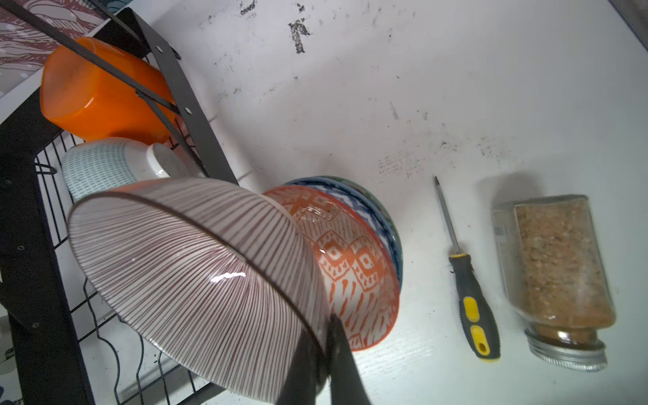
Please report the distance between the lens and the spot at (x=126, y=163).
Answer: 21.0 cm
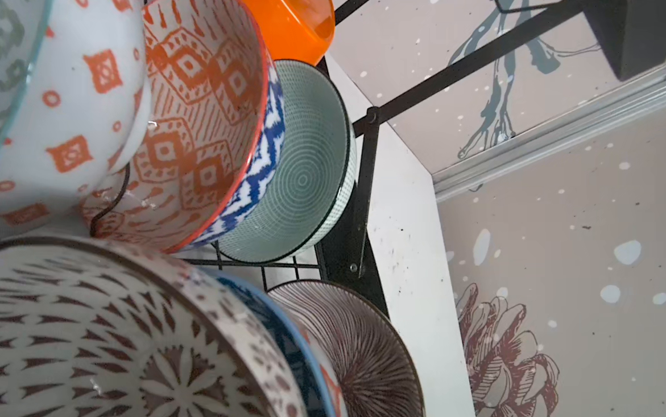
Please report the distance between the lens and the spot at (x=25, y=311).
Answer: 10.0 cm
